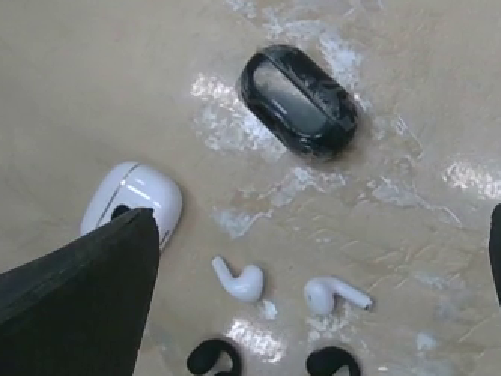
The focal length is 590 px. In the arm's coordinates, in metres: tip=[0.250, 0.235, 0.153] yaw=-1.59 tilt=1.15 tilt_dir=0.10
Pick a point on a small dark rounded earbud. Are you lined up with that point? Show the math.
Small dark rounded earbud: at (327, 361)
Where the gripper would land, going straight down: (402, 260)
Gap right in the image ≈ -0.034 m
Gap up in the image ≈ -0.046 m
Image right, in the arm's axes = (cos(yaw), sin(yaw)) = (cos(-1.59), sin(-1.59)) = (-0.019, -1.000)
Image up, in the arm's axes = (-sin(yaw), cos(yaw)) = (1.000, -0.019)
Move = gap right × image right + gap up × image up = -0.034 × (-0.019, -1.000) + (-0.046) × (1.000, -0.019) = (-0.045, 0.035) m
Target = tip + move = (0.250, 0.235) + (-0.045, 0.035) = (0.205, 0.270) m
Length of the move = √((-0.045)² + 0.035²) = 0.057 m
Lined up (within 0.02 m)? 0.057 ≥ 0.02, so no
